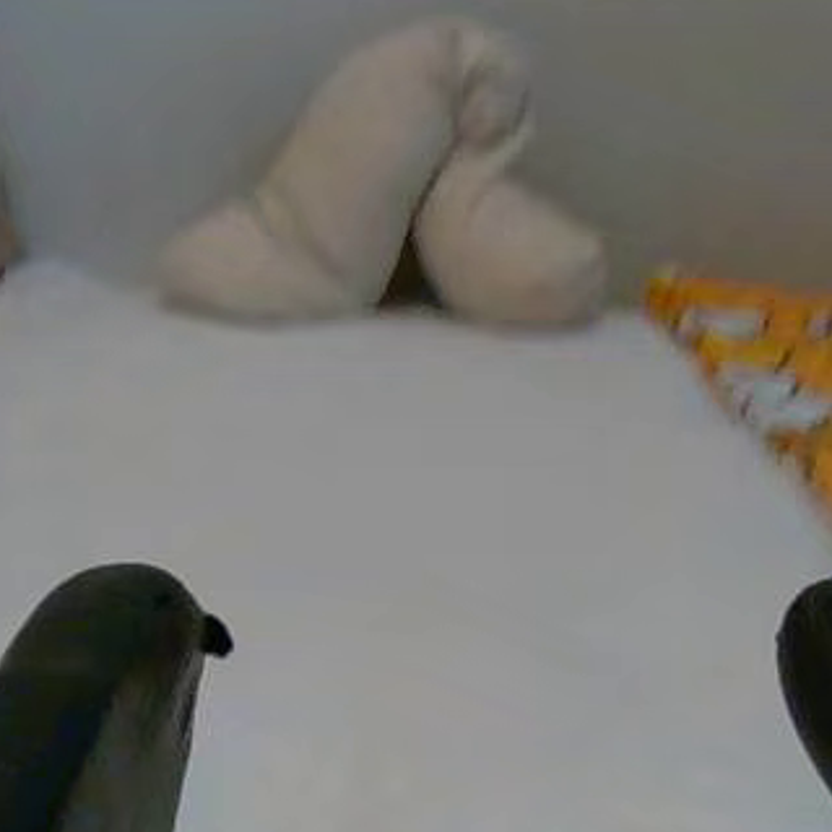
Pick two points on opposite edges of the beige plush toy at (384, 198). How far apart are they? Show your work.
Real size: about 25.0 cm
Edges: (383, 295), (387, 35)
Size in the image = sqrt((387 - 383)^2 + (295 - 35)^2) = 260 px
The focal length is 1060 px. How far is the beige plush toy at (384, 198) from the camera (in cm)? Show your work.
Distance from the camera = focal length * real size / size in the image = 1060 * 25.0 / 260 = 101.9 cm
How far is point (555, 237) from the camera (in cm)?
104.1
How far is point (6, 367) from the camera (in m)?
0.863
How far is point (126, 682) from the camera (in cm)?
8.0
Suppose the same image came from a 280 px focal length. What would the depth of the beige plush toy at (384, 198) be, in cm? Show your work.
Distance from the camera = focal length * real size / size in the image = 280 * 25.0 / 260 = 26.9 cm
